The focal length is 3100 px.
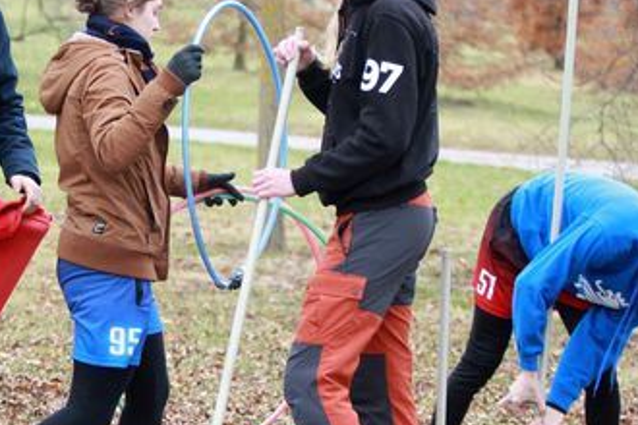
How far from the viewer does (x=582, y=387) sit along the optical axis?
36.1ft

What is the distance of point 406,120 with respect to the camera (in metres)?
9.52

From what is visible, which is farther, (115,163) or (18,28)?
(18,28)

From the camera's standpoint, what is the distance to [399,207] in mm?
9816

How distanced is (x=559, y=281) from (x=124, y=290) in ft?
5.57

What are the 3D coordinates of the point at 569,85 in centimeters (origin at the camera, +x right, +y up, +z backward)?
(92, 46, -1141)

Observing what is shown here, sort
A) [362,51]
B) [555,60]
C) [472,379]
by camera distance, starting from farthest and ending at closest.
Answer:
[555,60]
[472,379]
[362,51]

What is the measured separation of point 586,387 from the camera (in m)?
11.6

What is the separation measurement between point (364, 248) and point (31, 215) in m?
1.26

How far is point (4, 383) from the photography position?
1542 cm

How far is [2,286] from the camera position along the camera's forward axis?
10.5 metres

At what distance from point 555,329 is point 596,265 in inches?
377

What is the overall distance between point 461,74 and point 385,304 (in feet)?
171

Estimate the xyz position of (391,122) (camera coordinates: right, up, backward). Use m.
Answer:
(0.22, 0.27, -9.49)

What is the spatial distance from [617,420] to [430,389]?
14.9ft

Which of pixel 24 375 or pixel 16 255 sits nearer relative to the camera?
pixel 16 255

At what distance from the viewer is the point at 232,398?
51.3 ft

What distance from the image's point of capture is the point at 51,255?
24.2 metres

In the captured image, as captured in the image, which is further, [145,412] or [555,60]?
[555,60]

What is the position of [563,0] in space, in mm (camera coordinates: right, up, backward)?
(2605, 2256, -33128)

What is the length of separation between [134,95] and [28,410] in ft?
15.5

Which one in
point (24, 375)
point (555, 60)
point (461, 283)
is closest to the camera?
point (24, 375)

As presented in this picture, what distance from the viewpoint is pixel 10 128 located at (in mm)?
11182
